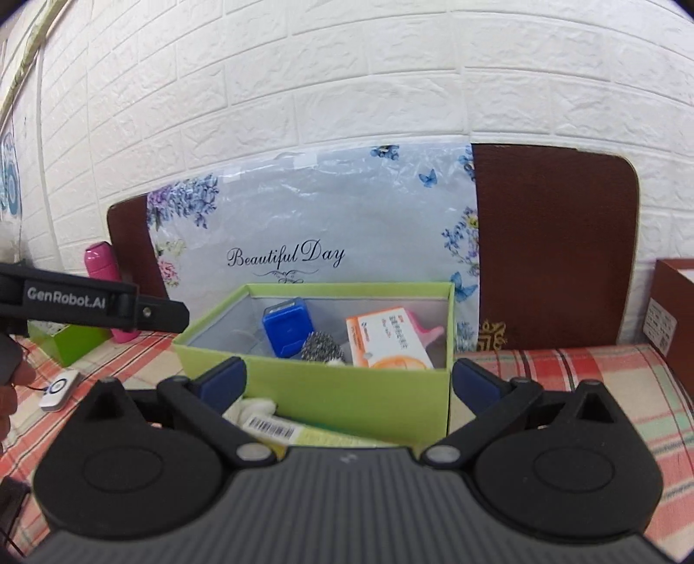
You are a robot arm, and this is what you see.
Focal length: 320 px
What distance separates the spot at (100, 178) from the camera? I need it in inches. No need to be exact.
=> ~19 inches
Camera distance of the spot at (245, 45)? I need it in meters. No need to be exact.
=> ~0.33 meters
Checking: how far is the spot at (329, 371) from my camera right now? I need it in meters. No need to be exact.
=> ~0.24 meters
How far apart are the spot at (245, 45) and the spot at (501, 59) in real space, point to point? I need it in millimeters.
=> ~320 millimeters
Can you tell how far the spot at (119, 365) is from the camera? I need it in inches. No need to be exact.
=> ~17 inches
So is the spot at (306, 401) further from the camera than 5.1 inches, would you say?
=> Yes
